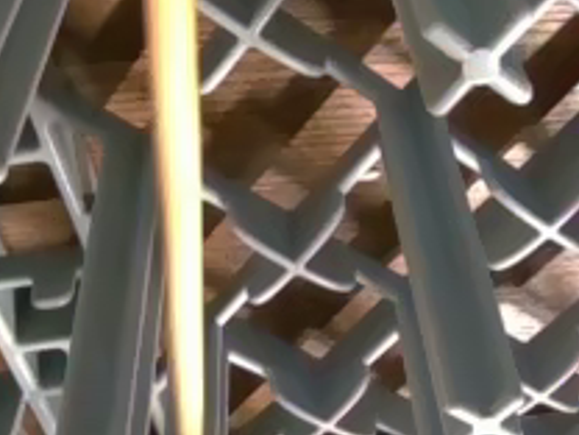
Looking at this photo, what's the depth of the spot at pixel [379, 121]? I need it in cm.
17.0 centimeters.
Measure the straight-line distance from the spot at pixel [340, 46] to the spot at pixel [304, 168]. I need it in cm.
3.1 centimeters.
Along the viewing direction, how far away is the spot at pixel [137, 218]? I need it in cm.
15.7 centimeters.
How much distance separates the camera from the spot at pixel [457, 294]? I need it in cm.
13.0 centimeters.
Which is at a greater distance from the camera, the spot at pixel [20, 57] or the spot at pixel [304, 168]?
The spot at pixel [304, 168].
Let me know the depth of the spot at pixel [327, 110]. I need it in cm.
19.4 centimeters.
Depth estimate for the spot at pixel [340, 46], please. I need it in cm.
18.5 centimeters.
